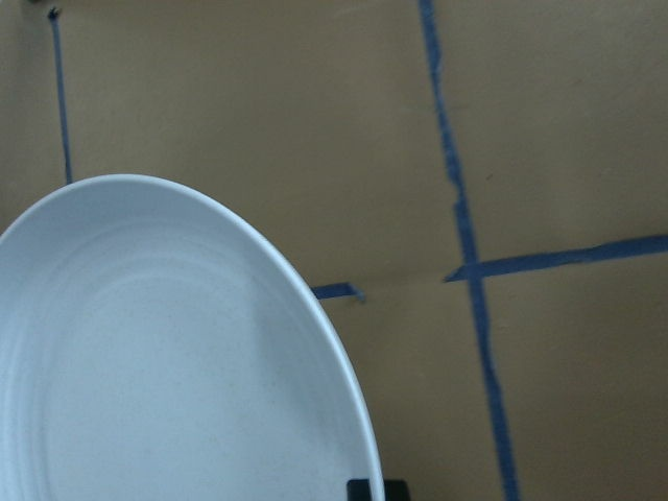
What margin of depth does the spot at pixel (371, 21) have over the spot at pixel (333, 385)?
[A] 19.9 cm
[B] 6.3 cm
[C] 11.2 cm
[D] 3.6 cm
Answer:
A
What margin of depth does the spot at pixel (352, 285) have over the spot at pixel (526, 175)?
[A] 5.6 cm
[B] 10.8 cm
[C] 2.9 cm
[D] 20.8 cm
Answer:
A
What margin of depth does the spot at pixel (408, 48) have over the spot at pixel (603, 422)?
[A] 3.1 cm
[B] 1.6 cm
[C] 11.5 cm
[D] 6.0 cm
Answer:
D
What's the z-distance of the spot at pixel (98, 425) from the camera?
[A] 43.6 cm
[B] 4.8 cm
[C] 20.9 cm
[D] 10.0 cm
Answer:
C
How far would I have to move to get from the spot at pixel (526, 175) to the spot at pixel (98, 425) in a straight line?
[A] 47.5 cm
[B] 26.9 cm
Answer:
B
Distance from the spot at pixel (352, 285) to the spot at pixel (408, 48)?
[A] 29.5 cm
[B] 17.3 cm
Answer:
B
